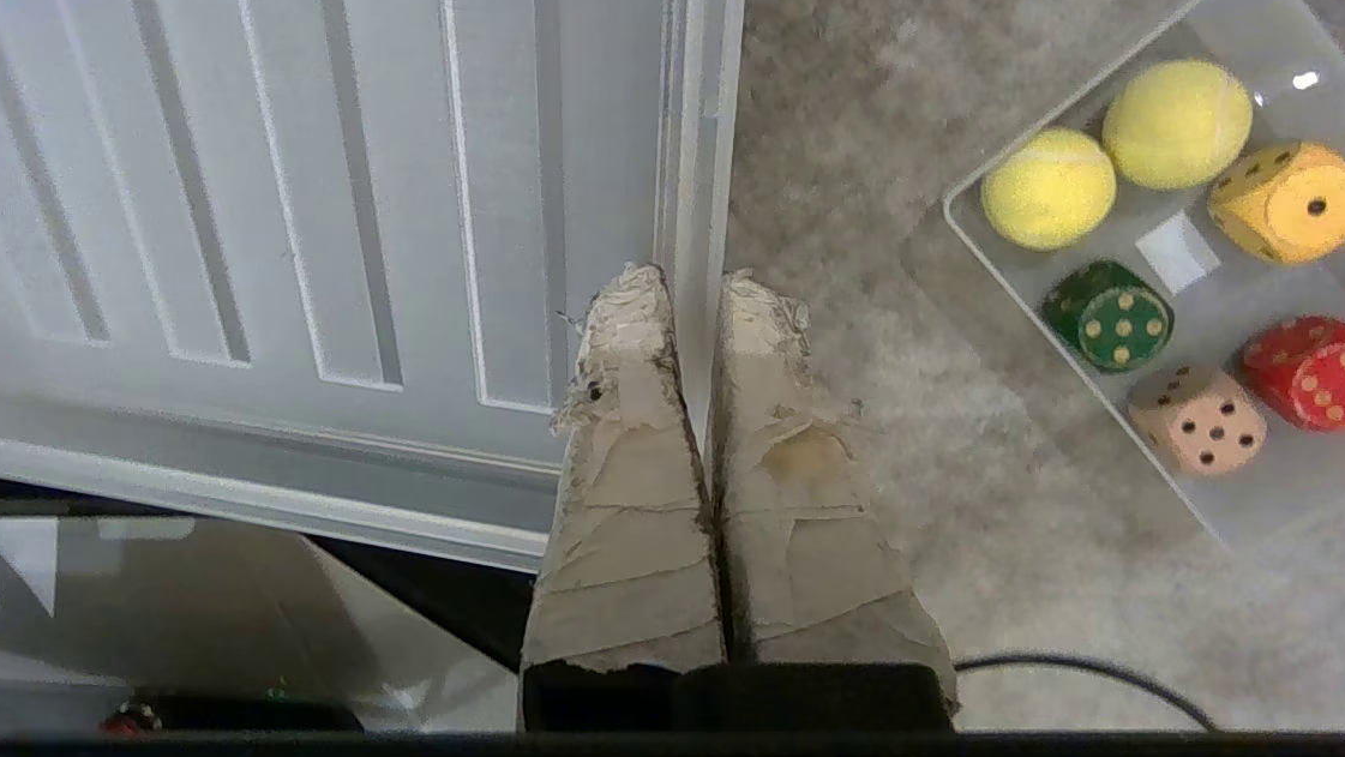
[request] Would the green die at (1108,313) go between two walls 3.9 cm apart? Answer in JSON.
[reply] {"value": false}
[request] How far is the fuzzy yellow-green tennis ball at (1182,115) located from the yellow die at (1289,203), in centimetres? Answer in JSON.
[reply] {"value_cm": 7.5}
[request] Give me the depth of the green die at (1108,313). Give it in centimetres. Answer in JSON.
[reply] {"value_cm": 42.0}
